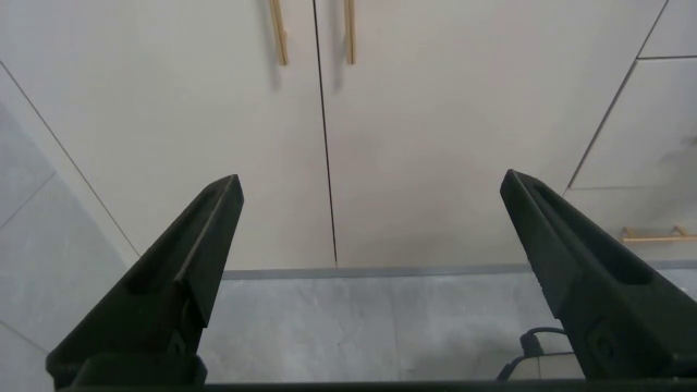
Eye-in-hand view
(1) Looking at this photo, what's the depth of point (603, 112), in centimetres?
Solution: Around 46.1 centimetres.
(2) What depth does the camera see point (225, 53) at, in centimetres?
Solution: Close to 39.1 centimetres.
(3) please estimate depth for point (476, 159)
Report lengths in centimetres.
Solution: Approximately 50.4 centimetres.
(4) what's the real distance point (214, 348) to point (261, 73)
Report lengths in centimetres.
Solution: It comes to 52.2 centimetres.
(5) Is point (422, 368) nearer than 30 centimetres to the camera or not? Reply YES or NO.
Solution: NO
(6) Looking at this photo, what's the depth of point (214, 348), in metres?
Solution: 0.665 metres.
